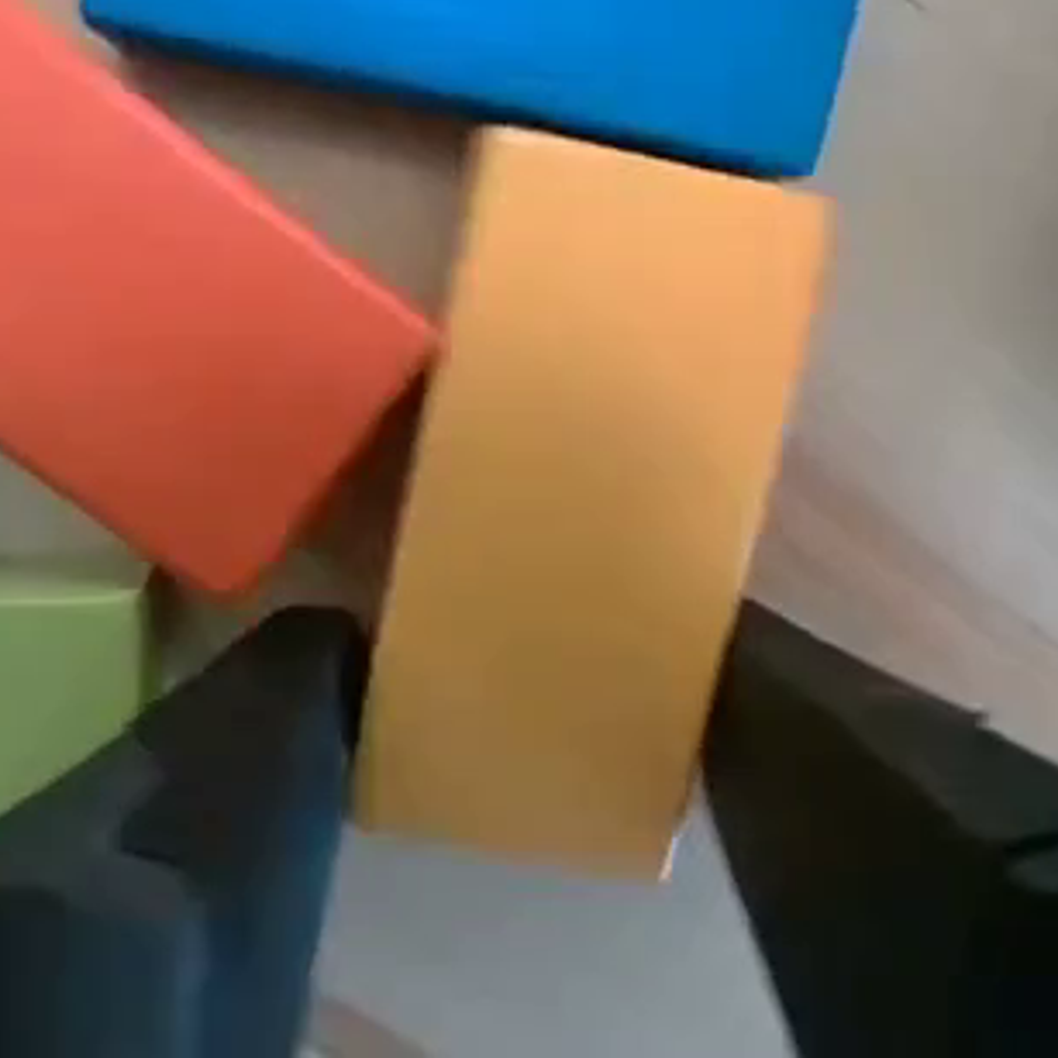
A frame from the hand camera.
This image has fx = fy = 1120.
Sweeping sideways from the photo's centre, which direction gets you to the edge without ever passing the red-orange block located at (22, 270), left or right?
right
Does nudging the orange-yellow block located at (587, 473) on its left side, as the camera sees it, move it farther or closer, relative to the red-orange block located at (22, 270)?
farther
